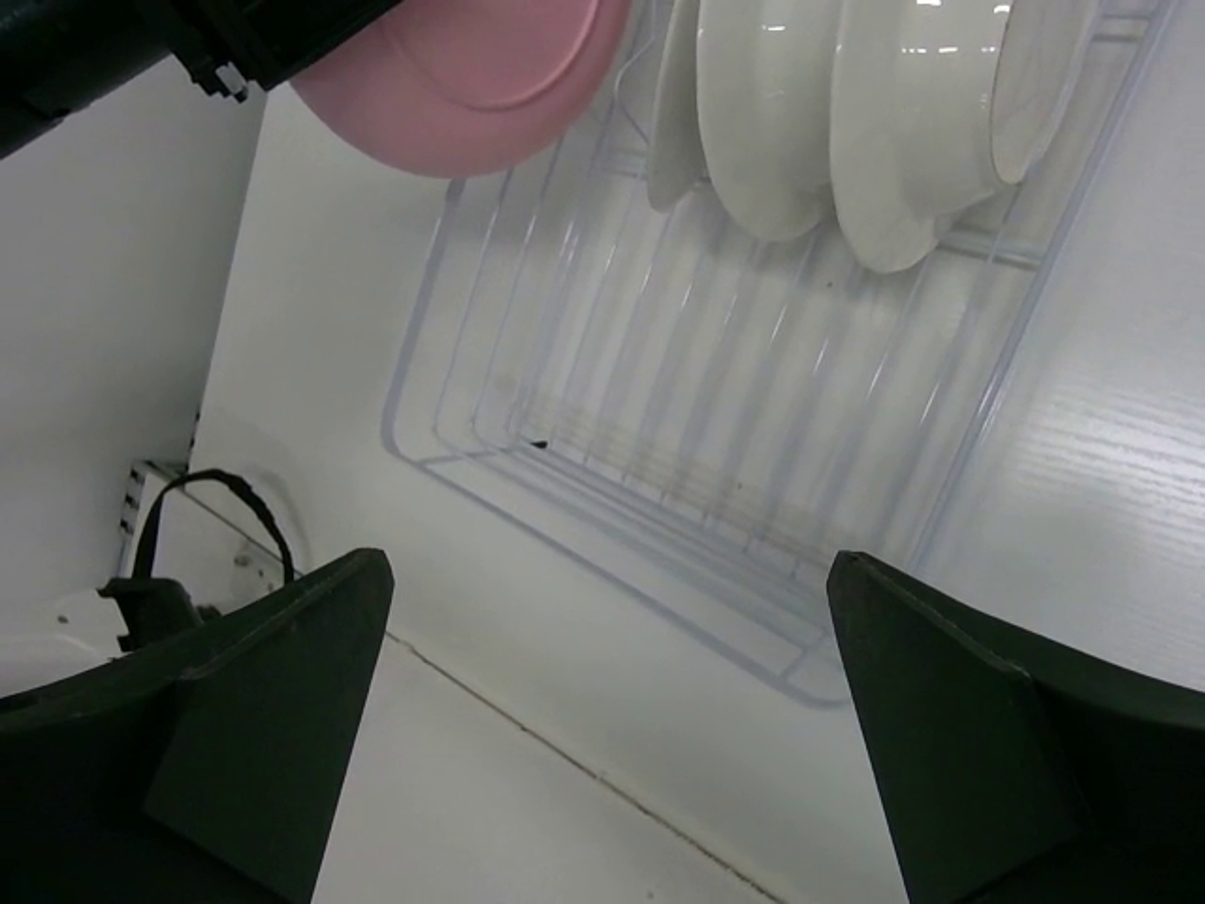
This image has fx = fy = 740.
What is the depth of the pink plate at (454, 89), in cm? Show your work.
Actual span: about 14.0 cm
Edge pixels: (294, 88), (597, 88)
Apparent span = 597 - 294 = 303 px
Distance = focal length * actual span / apparent span = 740 * 14.0 / 303 = 34.2 cm
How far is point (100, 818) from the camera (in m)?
0.067
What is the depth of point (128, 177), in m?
0.743
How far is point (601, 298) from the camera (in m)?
0.493
